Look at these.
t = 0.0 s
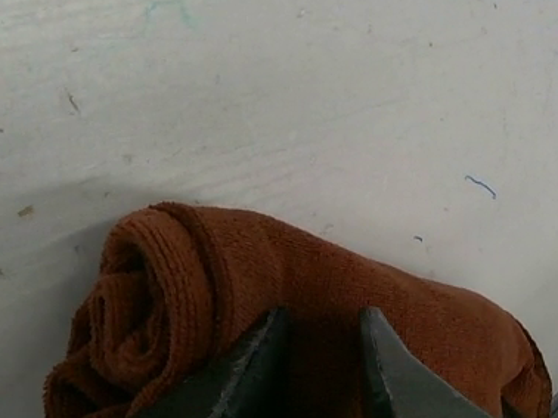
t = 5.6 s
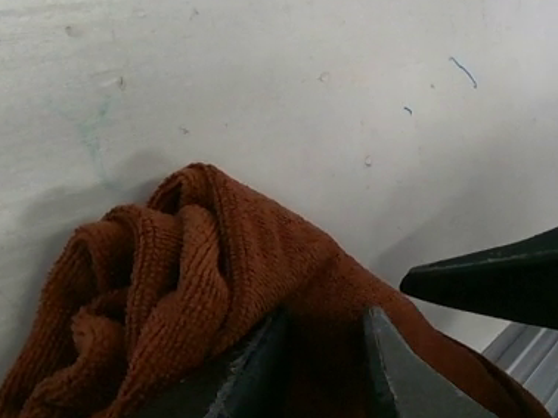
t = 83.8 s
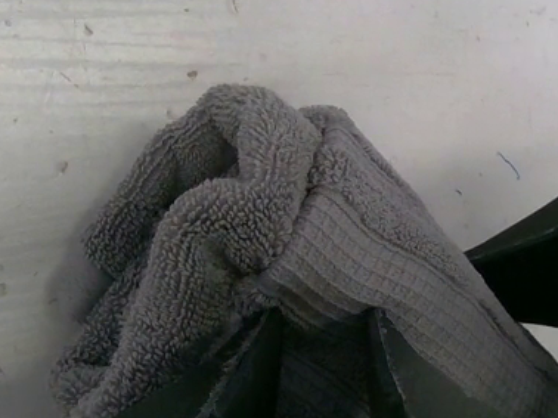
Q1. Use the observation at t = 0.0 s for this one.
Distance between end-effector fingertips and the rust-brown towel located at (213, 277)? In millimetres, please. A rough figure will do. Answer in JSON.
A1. {"value_mm": 33}

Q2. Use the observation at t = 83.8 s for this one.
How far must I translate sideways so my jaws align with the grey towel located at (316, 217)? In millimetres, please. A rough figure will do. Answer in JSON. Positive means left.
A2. {"left_mm": 1}

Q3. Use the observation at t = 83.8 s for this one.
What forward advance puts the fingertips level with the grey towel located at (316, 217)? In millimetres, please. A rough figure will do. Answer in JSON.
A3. {"value_mm": 12}

